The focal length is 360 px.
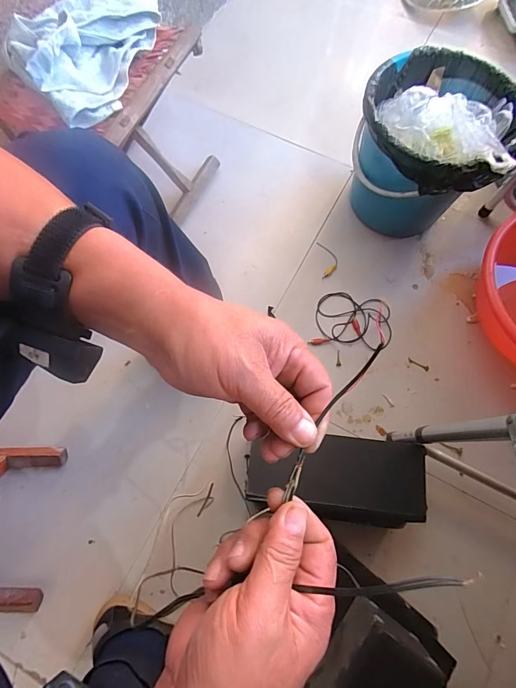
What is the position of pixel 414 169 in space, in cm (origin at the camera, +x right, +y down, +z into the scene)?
(25.9, -28.9, 60.7)

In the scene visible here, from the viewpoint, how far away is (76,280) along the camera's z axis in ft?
0.745

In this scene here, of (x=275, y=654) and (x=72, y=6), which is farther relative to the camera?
(x=72, y=6)

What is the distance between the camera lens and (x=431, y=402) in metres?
0.717

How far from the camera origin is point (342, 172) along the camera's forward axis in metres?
0.849

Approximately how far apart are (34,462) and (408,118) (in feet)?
2.940

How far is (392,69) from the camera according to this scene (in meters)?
0.649

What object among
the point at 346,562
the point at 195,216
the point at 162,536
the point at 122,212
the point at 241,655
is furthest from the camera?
the point at 195,216

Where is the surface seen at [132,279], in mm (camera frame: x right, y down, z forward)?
(-79, -40, 226)

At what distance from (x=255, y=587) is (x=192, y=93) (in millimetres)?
1129

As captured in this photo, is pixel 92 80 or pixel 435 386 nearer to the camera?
pixel 92 80

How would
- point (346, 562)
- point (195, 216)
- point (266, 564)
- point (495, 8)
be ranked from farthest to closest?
point (495, 8) > point (195, 216) > point (346, 562) > point (266, 564)

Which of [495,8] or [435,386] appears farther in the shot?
[495,8]

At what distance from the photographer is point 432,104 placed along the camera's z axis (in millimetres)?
617

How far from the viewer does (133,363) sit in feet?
2.448

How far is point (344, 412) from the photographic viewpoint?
710mm

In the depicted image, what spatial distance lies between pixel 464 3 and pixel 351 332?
3.091 ft

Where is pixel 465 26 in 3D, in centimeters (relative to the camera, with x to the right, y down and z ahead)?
(55.6, -85.0, 98.5)

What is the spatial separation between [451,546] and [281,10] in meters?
1.369

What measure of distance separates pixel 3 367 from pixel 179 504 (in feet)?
1.343

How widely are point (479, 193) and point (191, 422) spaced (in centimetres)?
82.0

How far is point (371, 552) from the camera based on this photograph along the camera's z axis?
642 millimetres

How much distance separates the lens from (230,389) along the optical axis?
0.214 meters
